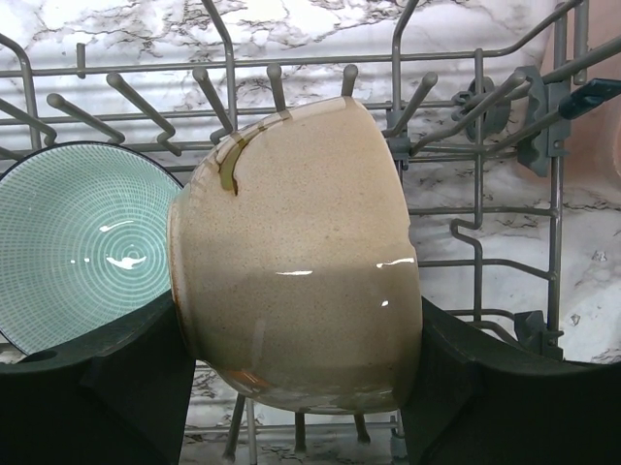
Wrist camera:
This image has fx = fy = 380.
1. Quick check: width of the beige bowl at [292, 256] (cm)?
6.6 centimetres
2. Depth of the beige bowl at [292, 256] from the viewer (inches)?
3.8 inches
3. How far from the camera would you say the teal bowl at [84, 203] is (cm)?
18.9 centimetres
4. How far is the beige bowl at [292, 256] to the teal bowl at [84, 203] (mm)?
146 millimetres
